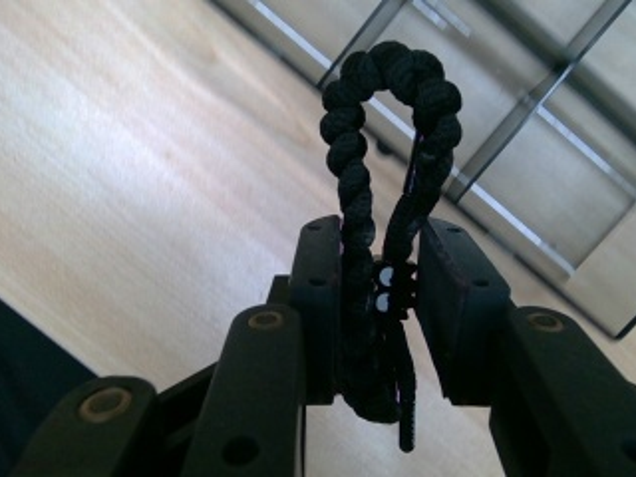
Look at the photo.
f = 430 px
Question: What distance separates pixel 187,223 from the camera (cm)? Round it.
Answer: 18 cm

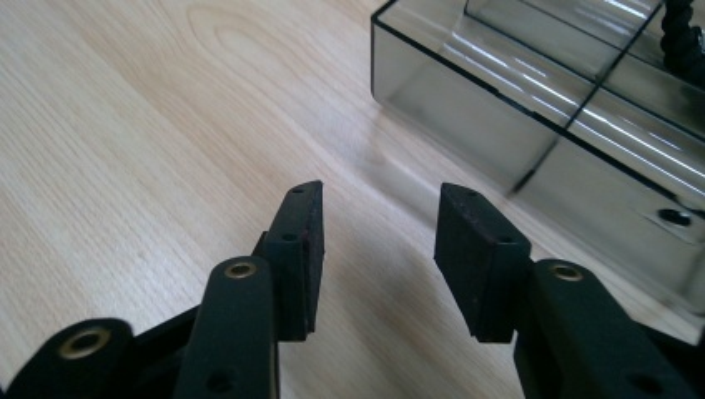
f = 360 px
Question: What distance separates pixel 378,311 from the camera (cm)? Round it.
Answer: 11 cm

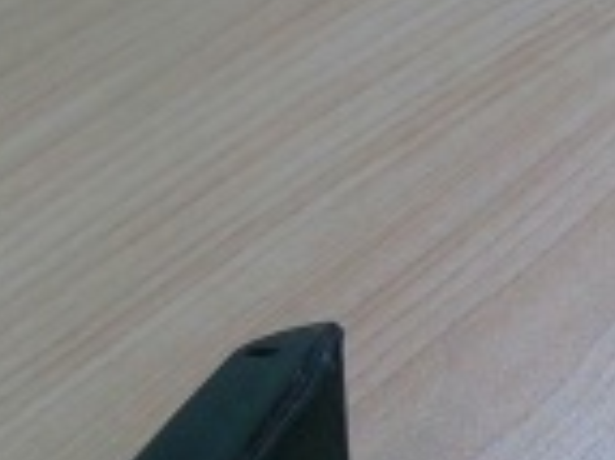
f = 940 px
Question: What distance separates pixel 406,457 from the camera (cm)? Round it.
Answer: 14 cm

